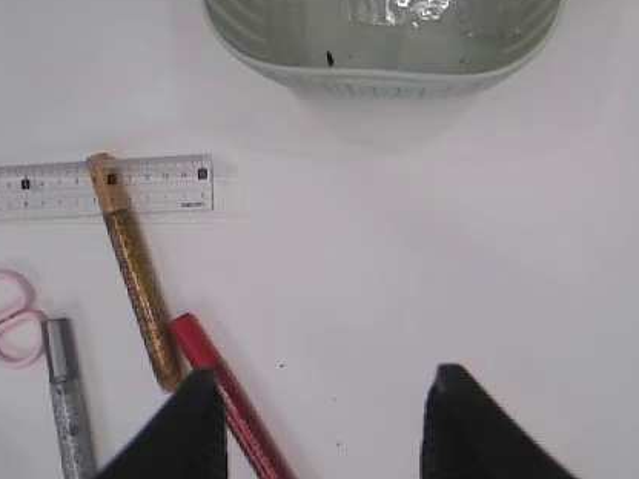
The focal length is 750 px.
Question: Seen from the camera, which is farther off, the spot at (183, 462) or the spot at (397, 439)?
Answer: Between the spot at (397, 439) and the spot at (183, 462), the one that lies farther from the camera is the spot at (397, 439).

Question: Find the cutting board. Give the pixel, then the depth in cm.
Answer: I can't find the cutting board in this picture.

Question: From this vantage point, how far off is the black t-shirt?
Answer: I can't tell, because I don't see any black t-shirt.

